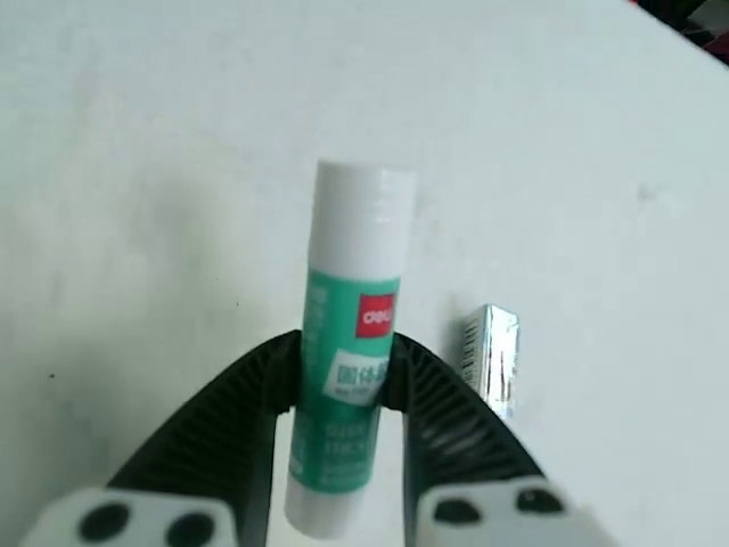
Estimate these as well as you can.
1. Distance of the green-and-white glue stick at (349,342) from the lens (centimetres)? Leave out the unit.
11.5
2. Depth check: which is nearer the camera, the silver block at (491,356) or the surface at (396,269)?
surface at (396,269)
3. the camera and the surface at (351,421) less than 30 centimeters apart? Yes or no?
yes
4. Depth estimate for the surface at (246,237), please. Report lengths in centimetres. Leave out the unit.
18.2
